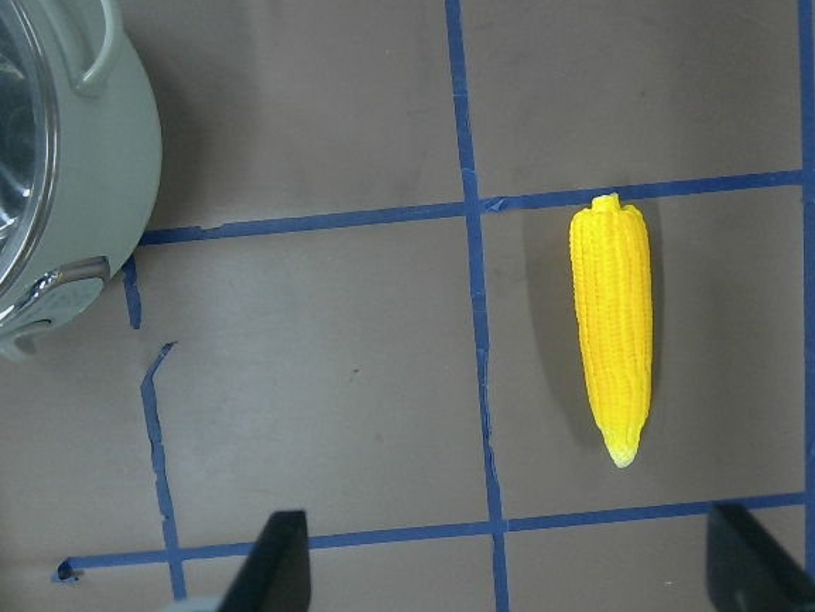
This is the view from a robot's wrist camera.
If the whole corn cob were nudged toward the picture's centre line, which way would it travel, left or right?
Left
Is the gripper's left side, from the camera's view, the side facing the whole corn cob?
No
